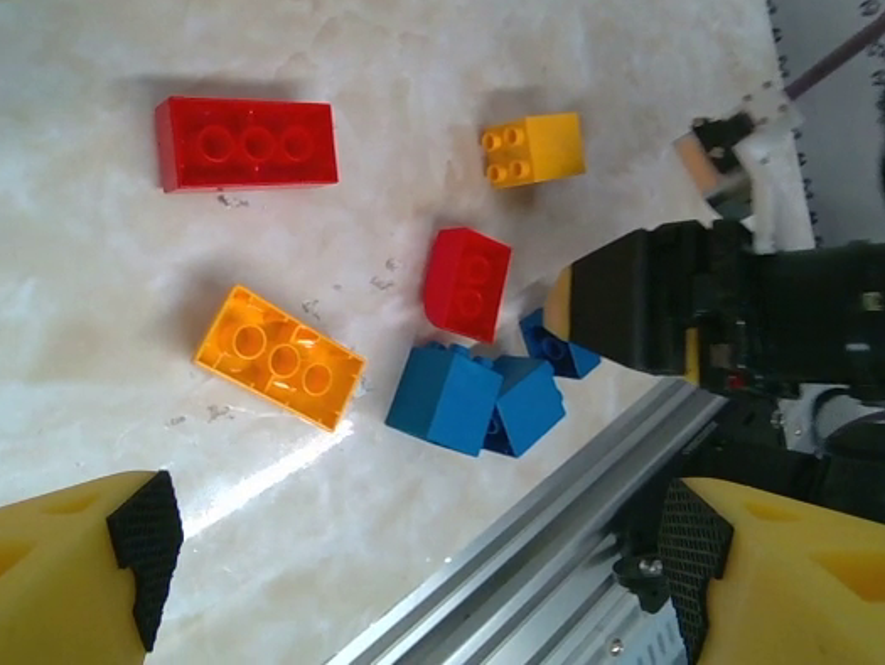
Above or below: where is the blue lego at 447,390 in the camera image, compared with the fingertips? Above
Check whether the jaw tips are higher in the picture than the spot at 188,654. Yes
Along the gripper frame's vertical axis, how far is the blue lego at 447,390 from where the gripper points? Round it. Down 4 in
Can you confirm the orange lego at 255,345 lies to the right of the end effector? No
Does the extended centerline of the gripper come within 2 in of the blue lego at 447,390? No
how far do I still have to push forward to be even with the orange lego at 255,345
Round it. 5 in
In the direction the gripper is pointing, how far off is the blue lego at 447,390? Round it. 6 in
